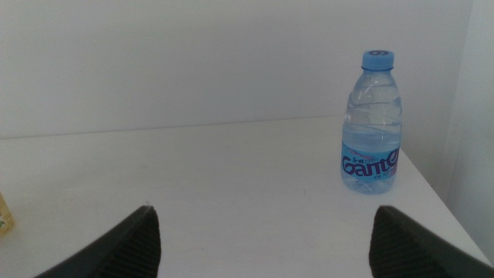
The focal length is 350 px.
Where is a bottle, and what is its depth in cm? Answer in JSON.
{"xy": [371, 136], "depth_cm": 37.8}
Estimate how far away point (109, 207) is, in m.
0.429
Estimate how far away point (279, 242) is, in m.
0.349
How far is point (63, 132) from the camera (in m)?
0.633
